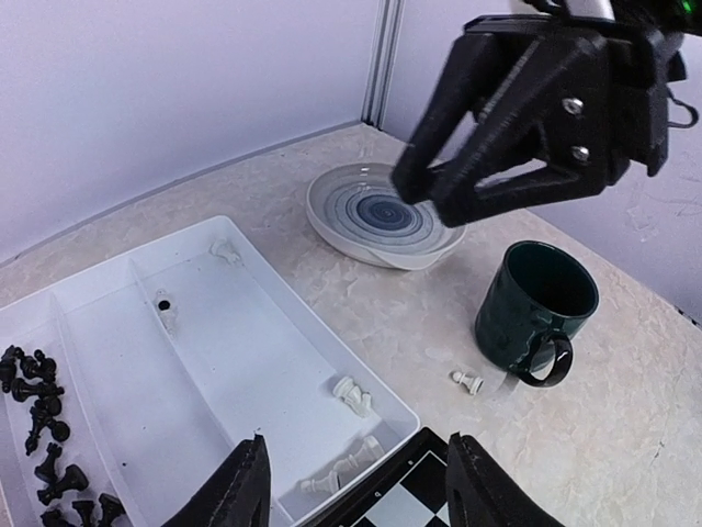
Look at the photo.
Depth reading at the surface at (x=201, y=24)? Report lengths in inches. Approx. 15.3 inches.
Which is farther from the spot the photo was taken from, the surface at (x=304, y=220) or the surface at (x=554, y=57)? The surface at (x=304, y=220).
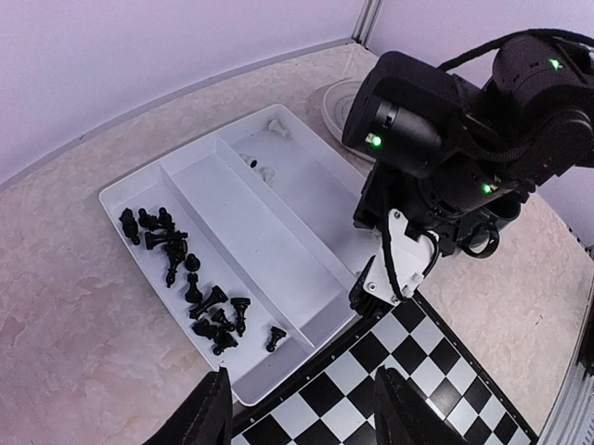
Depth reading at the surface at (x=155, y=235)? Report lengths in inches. Approx. 12.8 inches.
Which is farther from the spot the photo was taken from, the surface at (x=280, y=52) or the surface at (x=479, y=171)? The surface at (x=280, y=52).
